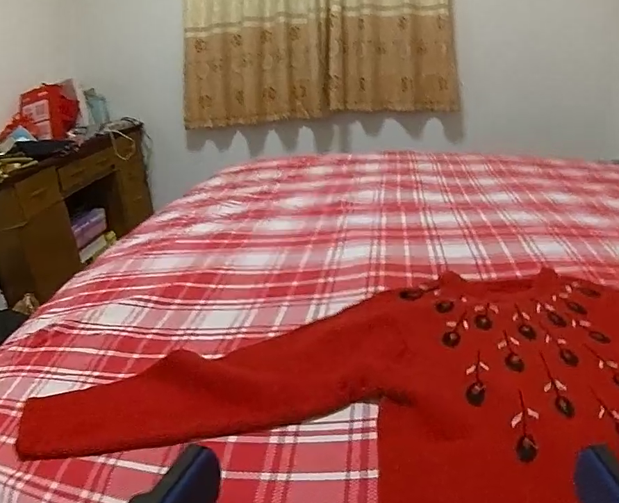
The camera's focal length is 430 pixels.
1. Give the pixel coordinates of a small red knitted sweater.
(511, 429)
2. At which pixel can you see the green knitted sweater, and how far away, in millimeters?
I don't see a green knitted sweater.
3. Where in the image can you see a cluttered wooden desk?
(46, 199)
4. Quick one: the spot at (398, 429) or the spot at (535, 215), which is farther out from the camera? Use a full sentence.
Of the spot at (535, 215) and the spot at (398, 429), the one farther from the camera is the spot at (535, 215).
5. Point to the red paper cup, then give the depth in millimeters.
I don't see a red paper cup.
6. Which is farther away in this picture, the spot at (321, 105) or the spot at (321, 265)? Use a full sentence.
Of the spot at (321, 105) and the spot at (321, 265), the one sitting further away is the spot at (321, 105).
